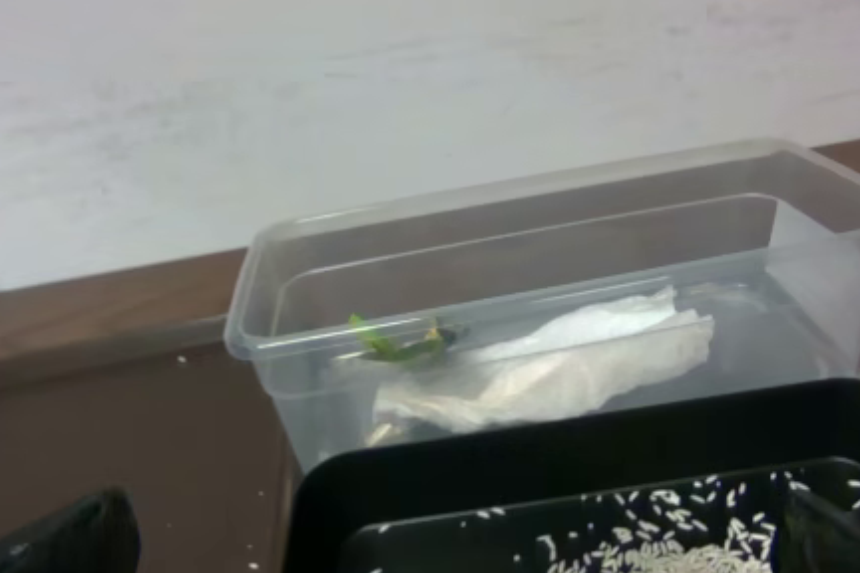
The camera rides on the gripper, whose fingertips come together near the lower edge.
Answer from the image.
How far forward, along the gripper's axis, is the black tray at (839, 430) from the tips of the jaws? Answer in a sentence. Only counting the approach direction, the black tray is forward of the fingertip plane by 177 mm.
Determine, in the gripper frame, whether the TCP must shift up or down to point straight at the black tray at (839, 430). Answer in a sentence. In the gripper's own frame, pointing straight at the black tray at (839, 430) requires the gripper to move down.
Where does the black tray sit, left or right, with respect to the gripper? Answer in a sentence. Relative to the end effector, the black tray falls on the right.
